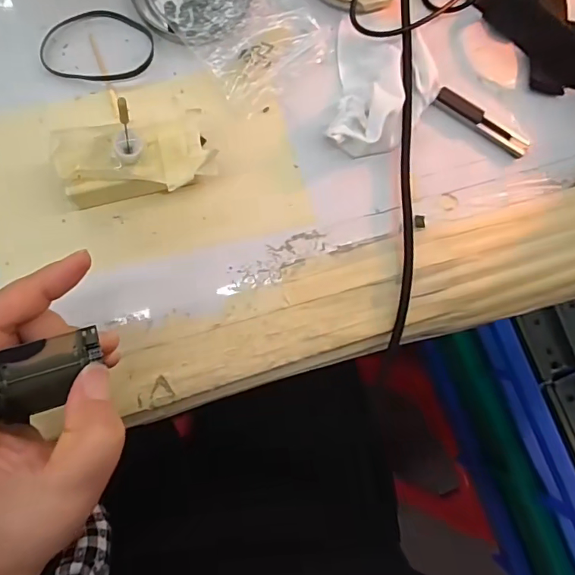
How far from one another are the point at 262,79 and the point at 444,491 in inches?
31.11

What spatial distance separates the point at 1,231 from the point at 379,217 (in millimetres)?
233

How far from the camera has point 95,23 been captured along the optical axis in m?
0.266

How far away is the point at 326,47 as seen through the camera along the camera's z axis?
0.299 m

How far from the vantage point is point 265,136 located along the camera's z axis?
0.289 metres

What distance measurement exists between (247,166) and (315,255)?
7.0 cm

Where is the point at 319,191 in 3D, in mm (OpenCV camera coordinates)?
(18, -63, 298)

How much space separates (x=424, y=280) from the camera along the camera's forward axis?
0.302 meters

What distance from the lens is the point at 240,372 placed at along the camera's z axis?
27.8 centimetres

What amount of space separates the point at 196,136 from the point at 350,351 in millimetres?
158

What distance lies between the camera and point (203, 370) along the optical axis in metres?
0.273

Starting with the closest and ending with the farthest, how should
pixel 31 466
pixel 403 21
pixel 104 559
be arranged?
pixel 31 466, pixel 104 559, pixel 403 21

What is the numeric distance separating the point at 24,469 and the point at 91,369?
0.132ft

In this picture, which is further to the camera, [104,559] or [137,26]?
[137,26]

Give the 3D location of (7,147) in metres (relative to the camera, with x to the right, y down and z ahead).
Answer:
(-0.167, -0.084, 0.247)

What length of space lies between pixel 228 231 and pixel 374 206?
0.096 meters

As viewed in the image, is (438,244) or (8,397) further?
(438,244)

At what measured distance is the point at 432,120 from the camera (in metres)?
0.314

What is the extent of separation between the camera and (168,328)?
26.8 centimetres

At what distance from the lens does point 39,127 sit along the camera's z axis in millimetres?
255

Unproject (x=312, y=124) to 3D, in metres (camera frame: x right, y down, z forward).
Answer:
(0.015, -0.106, 0.297)

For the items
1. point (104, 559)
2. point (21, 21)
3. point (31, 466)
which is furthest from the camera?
point (21, 21)

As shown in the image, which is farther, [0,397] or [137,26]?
[137,26]
